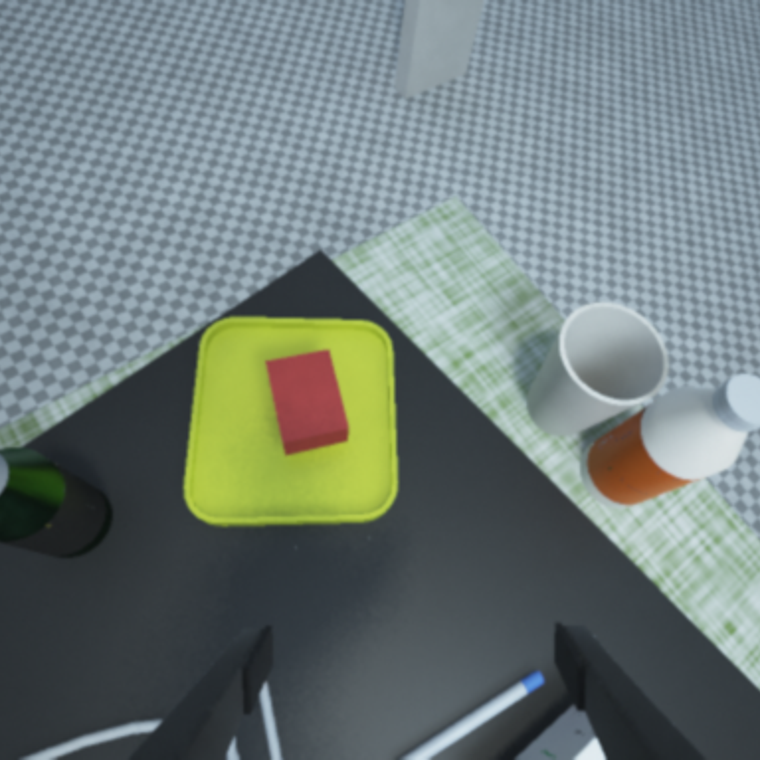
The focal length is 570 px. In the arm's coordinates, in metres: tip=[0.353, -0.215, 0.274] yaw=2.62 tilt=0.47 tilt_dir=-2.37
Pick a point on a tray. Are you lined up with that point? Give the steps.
Tray: at (246, 436)
Spot straight below the gripper: (356, 632)
Gap right in the image ≈ -0.089 m
Gap up in the image ≈ 0.136 m
Image right, in the arm's axes = (cos(yaw), sin(yaw)) = (cos(2.62), sin(2.62)) = (-0.867, 0.498)
Image up, in the arm's axes = (-sin(yaw), cos(yaw)) = (-0.498, -0.867)
Move = gap right * image right + gap up * image up = -0.089 * (-0.867, 0.498) + 0.136 * (-0.498, -0.867) = (0.009, -0.162) m
Target = tip + move = (0.353, -0.215) + (0.009, -0.162) = (0.362, -0.377) m
Distance to move = sqrt(0.009^2 + (-0.162)^2) = 0.162 m
Lined up (within 0.02 m)? 0.162 >= 0.02, so no
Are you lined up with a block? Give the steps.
Block: at (307, 402)
Spot straight below the gripper: (356, 632)
Gap right in the image ≈ -0.043 m
Gap up in the image ≈ 0.153 m
Image right, in the arm's axes = (cos(yaw), sin(yaw)) = (cos(2.62), sin(2.62)) = (-0.867, 0.498)
Image up, in the arm's axes = (-sin(yaw), cos(yaw)) = (-0.498, -0.867)
Move = gap right * image right + gap up * image up = -0.043 * (-0.867, 0.498) + 0.153 * (-0.498, -0.867) = (-0.039, -0.154) m
Target = tip + move = (0.353, -0.215) + (-0.039, -0.154) = (0.314, -0.369) m
Distance to move = sqrt((-0.039)^2 + (-0.154)^2) = 0.159 m
Lined up (within 0.02 m)? 0.159 >= 0.02, so no
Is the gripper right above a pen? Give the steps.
Pen: at (475, 719)
Spot straight below the gripper: (356, 632)
Gap right in the image ≈ 0.078 m
Gap up in the image ≈ -0.052 m
Image right, in the arm's axes = (cos(yaw), sin(yaw)) = (cos(2.62), sin(2.62)) = (-0.867, 0.498)
Image up, in the arm's axes = (-sin(yaw), cos(yaw)) = (-0.498, -0.867)
Move = gap right * image right + gap up * image up = 0.078 * (-0.867, 0.498) + (-0.052) * (-0.498, -0.867) = (-0.042, 0.084) m
Target = tip + move = (0.353, -0.215) + (-0.042, 0.084) = (0.311, -0.131) m
Distance to move = sqrt((-0.042)^2 + 0.084^2) = 0.094 m
Lined up (within 0.02 m)? 0.094 >= 0.02, so no
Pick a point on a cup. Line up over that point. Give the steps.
Cup: at (602, 363)
Spot straight below the gripper: (356, 632)
Gap right in the image ≈ 0.184 m
Gap up in the image ≈ 0.194 m
Image right, in the arm's axes = (cos(yaw), sin(yaw)) = (cos(2.62), sin(2.62)) = (-0.867, 0.498)
Image up, in the arm's axes = (-sin(yaw), cos(yaw)) = (-0.498, -0.867)
Move = gap right * image right + gap up * image up = 0.184 * (-0.867, 0.498) + 0.194 * (-0.498, -0.867) = (-0.256, -0.077) m
Target = tip + move = (0.353, -0.215) + (-0.256, -0.077) = (0.097, -0.292) m
Distance to move = sqrt((-0.256)^2 + (-0.077)^2) = 0.267 m
Lined up before the move (within 0.02 m)? 0.267 >= 0.02, so no
